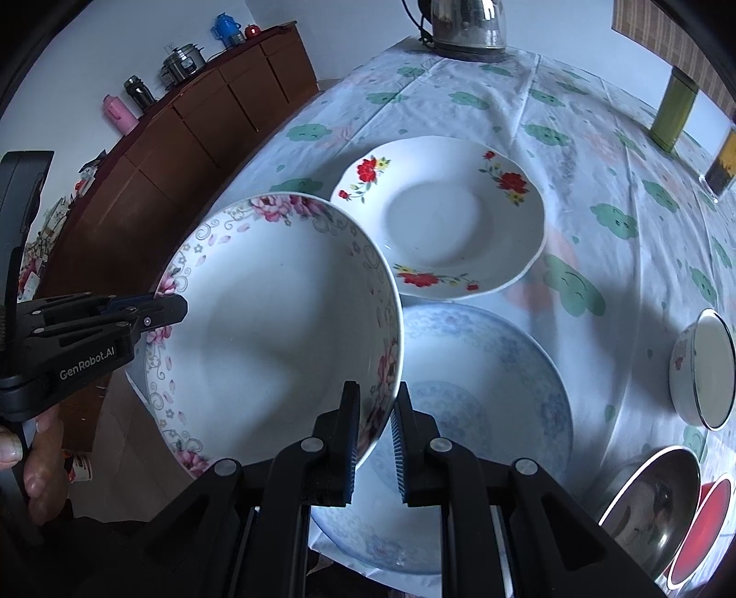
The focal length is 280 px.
**depth of the blue-patterned plate at pixel (483, 395)
Use mm.**
About 171 millimeters.

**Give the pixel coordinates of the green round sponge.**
Not in this picture.

